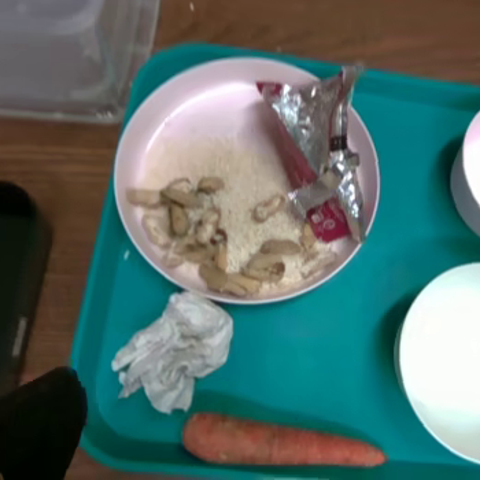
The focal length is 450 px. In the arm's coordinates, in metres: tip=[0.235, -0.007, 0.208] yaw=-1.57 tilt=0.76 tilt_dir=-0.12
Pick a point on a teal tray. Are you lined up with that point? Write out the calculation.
Teal tray: at (306, 376)
Going straight down, the gripper lands at: (257, 378)
Offset right in the picture ≈ 0.032 m
Offset up in the picture ≈ 0.001 m
Picture right, in the arm's axes = (cos(yaw), sin(yaw)) = (cos(-1.57), sin(-1.57)) = (0.001, -1.000)
Picture up, in the arm's axes = (-sin(yaw), cos(yaw)) = (1.000, 0.001)
Move = offset right × picture right + offset up × picture up = 0.032 × (0.001, -1.000) + 0.001 × (1.000, 0.001) = (0.001, -0.032) m
Goal = tip + move = (0.235, -0.007) + (0.001, -0.032) = (0.236, -0.039) m
Length of the move = √(0.001² + (-0.032)²) = 0.032 m
Lined up (within 0.02 m)? 0.032 ≥ 0.02, so no
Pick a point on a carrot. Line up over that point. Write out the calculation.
Carrot: at (224, 439)
Going straight down, the gripper lands at: (257, 378)
Offset right in the picture ≈ -0.020 m
Offset up in the picture ≈ -0.035 m
Picture right, in the arm's axes = (cos(yaw), sin(yaw)) = (cos(-1.57), sin(-1.57)) = (0.001, -1.000)
Picture up, in the arm's axes = (-sin(yaw), cos(yaw)) = (1.000, 0.001)
Move = offset right × picture right + offset up × picture up = -0.020 × (0.001, -1.000) + (-0.035) × (1.000, 0.001) = (-0.035, 0.020) m
Goal = tip + move = (0.235, -0.007) + (-0.035, 0.020) = (0.200, 0.013) m
Length of the move = √((-0.035)² + 0.020²) = 0.040 m
Lined up before the move (within 0.02 m)? 0.040 ≥ 0.02, so no
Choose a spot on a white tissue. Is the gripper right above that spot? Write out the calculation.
White tissue: at (176, 350)
Going straight down, the gripper lands at: (257, 378)
Offset right in the picture ≈ -0.052 m
Offset up in the picture ≈ 0.016 m
Picture right, in the arm's axes = (cos(yaw), sin(yaw)) = (cos(-1.57), sin(-1.57)) = (0.001, -1.000)
Picture up, in the arm's axes = (-sin(yaw), cos(yaw)) = (1.000, 0.001)
Move = offset right × picture right + offset up × picture up = -0.052 × (0.001, -1.000) + 0.016 × (1.000, 0.001) = (0.016, 0.052) m
Goal = tip + move = (0.235, -0.007) + (0.016, 0.052) = (0.251, 0.045) m
Length of the move = √(0.016² + 0.052²) = 0.054 m
Lined up (within 0.02 m)? 0.054 ≥ 0.02, so no
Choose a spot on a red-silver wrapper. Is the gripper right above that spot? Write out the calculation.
Red-silver wrapper: at (318, 159)
Going straight down, the gripper lands at: (257, 378)
Offset right in the picture ≈ 0.032 m
Offset up in the picture ≈ 0.137 m
Picture right, in the arm's axes = (cos(yaw), sin(yaw)) = (cos(-1.57), sin(-1.57)) = (0.001, -1.000)
Picture up, in the arm's axes = (-sin(yaw), cos(yaw)) = (1.000, 0.001)
Move = offset right × picture right + offset up × picture up = 0.032 × (0.001, -1.000) + 0.137 × (1.000, 0.001) = (0.137, -0.032) m
Goal = tip + move = (0.235, -0.007) + (0.137, -0.032) = (0.372, -0.039) m
Length of the move = √(0.137² + (-0.032)²) = 0.141 m
Lined up (within 0.02 m)? 0.141 ≥ 0.02, so no
